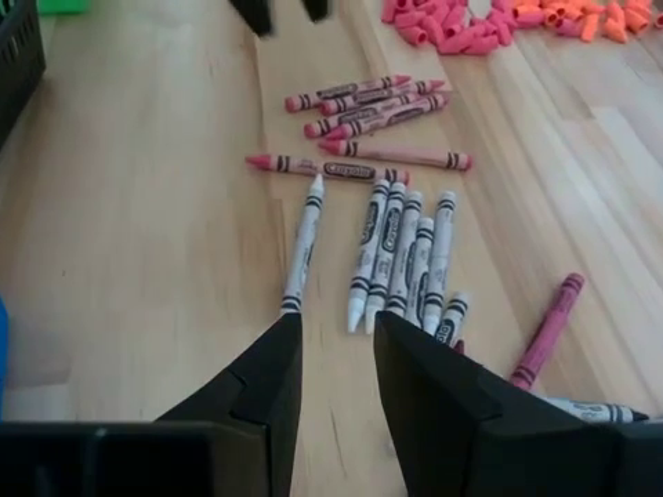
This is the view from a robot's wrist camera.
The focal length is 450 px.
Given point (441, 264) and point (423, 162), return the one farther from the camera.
point (423, 162)
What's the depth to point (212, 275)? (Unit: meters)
0.211 m
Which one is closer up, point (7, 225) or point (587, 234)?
point (7, 225)
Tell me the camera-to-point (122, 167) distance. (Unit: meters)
0.238 m
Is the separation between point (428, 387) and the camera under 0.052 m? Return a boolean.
false
